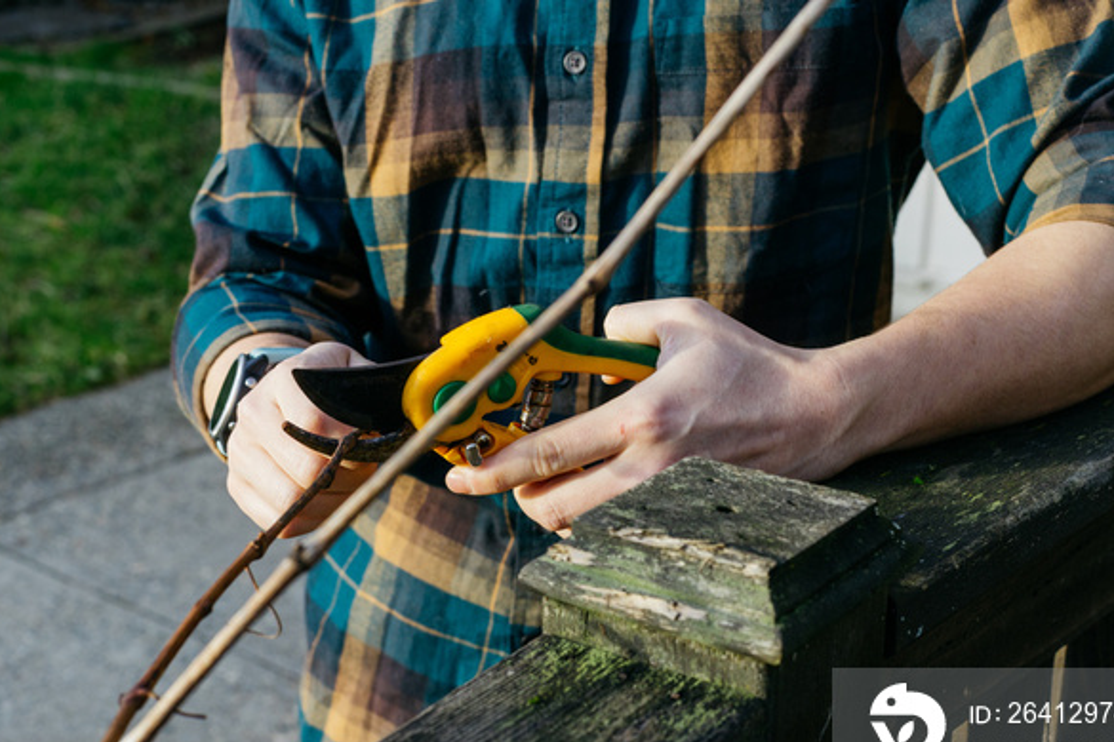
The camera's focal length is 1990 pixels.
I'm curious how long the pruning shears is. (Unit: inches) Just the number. 7.5
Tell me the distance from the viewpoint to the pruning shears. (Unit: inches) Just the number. 39.6
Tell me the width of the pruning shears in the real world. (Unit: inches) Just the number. 2.7
